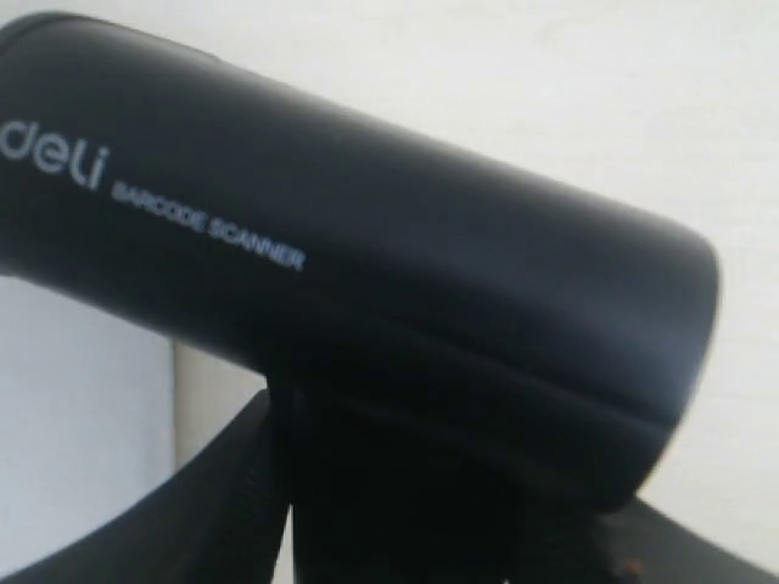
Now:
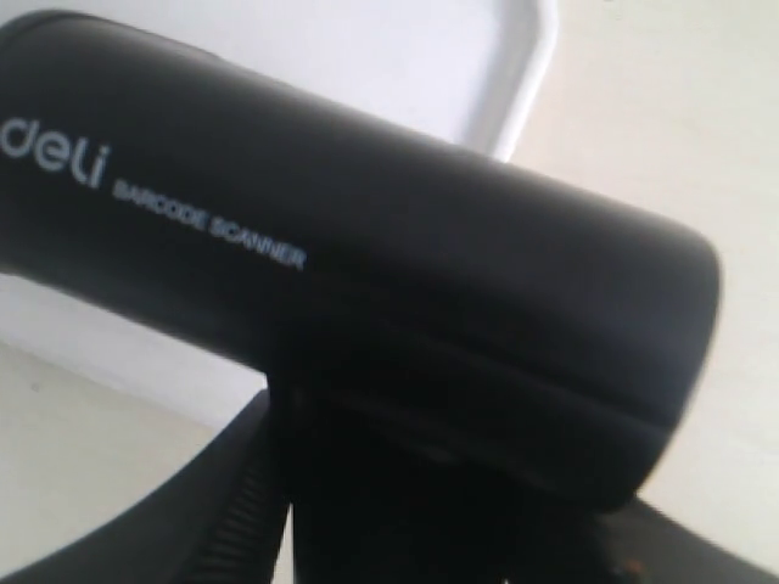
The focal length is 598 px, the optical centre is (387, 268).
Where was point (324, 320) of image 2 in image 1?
moved
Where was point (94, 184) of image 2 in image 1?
moved
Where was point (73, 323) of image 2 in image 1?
out of view
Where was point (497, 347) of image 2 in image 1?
moved
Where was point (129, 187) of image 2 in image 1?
moved
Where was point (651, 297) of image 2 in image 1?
moved
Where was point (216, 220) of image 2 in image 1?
moved
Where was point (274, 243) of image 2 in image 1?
moved
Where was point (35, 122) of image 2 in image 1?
moved
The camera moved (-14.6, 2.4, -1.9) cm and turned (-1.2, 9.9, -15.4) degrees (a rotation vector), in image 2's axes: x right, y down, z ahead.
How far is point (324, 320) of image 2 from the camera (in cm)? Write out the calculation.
In image 1: it moved, so can't triangulate
Depth by eye ≈ 7.1 cm
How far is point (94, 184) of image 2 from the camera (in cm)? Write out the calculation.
In image 1: it moved, so can't triangulate
Depth by eye ≈ 7.1 cm
